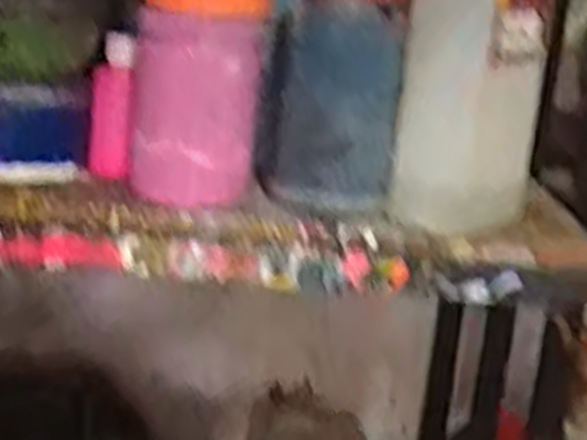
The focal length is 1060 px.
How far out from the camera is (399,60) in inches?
28.67

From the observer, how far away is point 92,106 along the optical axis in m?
0.782

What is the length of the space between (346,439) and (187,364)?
312mm

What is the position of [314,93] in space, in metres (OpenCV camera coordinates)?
(0.014, -0.087, 0.731)

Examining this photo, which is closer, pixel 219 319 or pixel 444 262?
pixel 444 262

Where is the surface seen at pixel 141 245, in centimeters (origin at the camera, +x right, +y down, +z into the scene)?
(-10.4, 1.8, 72.6)

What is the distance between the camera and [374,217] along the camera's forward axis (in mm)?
757

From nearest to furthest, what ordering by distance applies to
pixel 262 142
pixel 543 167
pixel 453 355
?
pixel 262 142 < pixel 543 167 < pixel 453 355

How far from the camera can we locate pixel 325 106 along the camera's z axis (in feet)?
2.390

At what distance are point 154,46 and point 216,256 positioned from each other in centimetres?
15.2

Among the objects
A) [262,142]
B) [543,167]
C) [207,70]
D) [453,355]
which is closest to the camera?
[207,70]

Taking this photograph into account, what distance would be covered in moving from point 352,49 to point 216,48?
0.304ft

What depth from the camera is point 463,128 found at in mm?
719

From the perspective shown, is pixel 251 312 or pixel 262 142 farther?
pixel 251 312

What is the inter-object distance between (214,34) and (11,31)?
5.34 inches

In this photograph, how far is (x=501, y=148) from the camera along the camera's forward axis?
2.463ft

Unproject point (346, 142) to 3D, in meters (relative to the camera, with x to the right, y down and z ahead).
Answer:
(0.037, -0.054, 0.733)

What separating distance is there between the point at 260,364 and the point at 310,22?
906mm

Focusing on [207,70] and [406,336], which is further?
[406,336]

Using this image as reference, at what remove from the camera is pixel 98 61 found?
78.1cm

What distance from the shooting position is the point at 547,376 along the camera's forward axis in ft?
3.379

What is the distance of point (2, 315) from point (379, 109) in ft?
2.788

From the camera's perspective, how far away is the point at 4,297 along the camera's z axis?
140.5 cm
